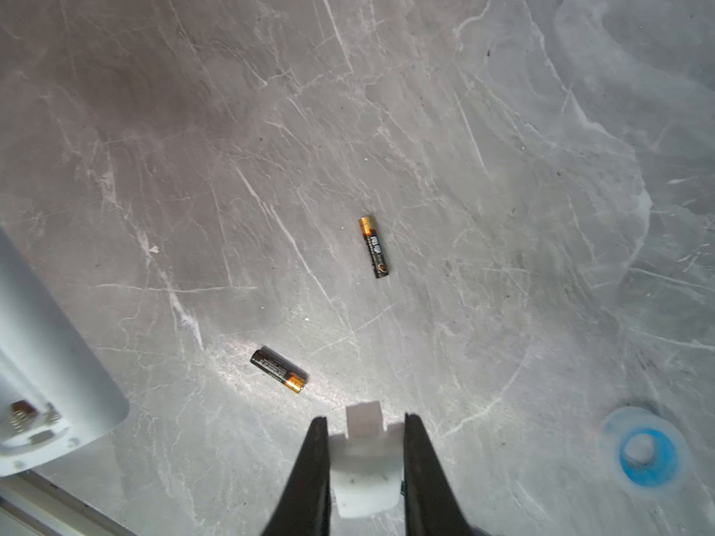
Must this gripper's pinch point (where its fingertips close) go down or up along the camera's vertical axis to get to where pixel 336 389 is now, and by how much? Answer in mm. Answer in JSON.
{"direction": "down", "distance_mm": 37}

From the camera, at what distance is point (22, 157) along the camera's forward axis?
0.273m

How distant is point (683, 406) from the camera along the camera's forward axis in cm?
19.4

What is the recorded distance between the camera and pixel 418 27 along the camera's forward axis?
0.223m

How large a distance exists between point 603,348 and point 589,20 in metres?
0.221

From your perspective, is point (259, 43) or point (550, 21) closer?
point (550, 21)

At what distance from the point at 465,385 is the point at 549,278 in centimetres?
9.3

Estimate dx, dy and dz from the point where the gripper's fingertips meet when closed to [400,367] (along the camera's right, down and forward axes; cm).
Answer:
(2.8, 2.0, 12.6)

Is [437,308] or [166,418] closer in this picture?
[437,308]

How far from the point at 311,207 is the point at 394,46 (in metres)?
0.132

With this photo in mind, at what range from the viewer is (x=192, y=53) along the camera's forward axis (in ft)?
0.821

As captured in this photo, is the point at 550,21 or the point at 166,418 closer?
the point at 550,21

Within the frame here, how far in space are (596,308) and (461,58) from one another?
196 millimetres

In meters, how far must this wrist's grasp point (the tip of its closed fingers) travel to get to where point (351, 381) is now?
0.136

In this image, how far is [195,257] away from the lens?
24.7 centimetres

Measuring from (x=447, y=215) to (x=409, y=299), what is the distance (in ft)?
0.213

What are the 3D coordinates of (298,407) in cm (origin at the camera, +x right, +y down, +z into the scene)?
(-4.4, 9.8, 23.3)

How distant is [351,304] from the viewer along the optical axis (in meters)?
0.228

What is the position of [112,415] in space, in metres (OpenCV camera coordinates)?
(-0.108, 0.061, 0.142)

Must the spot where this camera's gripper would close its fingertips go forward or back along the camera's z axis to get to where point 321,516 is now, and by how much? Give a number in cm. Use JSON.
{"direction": "back", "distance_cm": 2.3}

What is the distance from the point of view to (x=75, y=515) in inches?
10.50

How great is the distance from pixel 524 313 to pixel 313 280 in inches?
6.12

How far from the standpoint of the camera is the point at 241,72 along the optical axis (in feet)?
0.799

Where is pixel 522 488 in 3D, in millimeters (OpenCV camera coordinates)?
(116, 145, 209)

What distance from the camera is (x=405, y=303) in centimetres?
22.2
